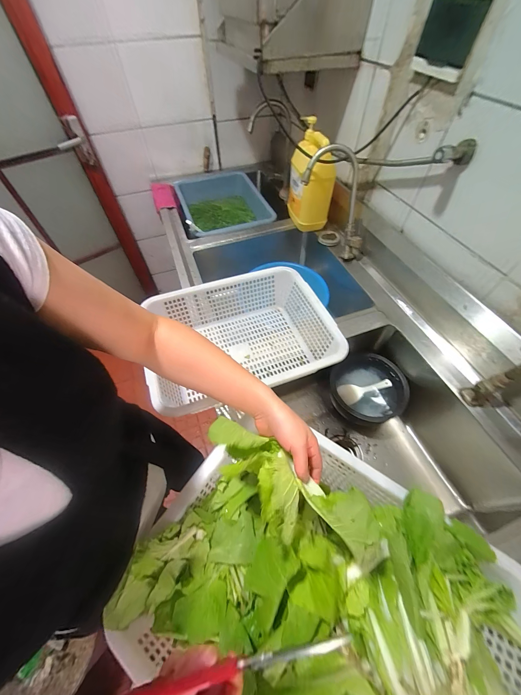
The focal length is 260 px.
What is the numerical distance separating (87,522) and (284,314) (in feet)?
2.128

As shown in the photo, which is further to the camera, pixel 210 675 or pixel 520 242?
pixel 520 242

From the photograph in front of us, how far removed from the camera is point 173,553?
1.262 ft

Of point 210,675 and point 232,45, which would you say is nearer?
point 210,675

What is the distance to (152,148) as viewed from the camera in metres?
1.289

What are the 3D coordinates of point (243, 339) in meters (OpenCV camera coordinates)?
(-0.050, -0.024, 0.761)

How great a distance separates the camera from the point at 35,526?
19.3 centimetres

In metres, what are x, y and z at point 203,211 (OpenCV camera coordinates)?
(-0.310, -0.740, 1.415)

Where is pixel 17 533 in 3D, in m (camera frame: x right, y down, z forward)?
(-0.171, 0.130, 0.183)

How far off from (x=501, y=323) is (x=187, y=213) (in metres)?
1.257

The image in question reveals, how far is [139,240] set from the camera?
1589mm

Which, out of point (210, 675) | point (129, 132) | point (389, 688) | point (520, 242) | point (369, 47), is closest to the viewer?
point (210, 675)

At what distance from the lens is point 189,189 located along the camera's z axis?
140.2 centimetres

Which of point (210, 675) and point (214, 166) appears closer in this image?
point (210, 675)

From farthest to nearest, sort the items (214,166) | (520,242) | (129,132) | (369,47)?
(214,166) → (129,132) → (369,47) → (520,242)

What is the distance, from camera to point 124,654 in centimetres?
31.7

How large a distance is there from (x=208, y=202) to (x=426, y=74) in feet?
3.425

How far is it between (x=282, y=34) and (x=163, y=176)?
2.805 ft

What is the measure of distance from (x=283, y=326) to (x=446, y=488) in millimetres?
672

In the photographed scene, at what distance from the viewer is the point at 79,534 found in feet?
1.020

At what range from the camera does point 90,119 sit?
1.127 meters

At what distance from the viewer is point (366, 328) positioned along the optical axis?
787 millimetres

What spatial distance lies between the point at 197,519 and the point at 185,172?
5.255 ft
